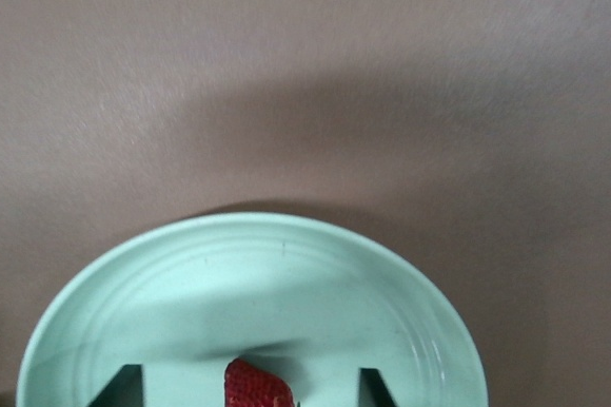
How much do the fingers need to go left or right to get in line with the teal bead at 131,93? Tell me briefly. No teal bead in view, so I can't say.
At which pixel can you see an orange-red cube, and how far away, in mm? I don't see any orange-red cube in this image.
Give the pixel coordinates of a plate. 179,394
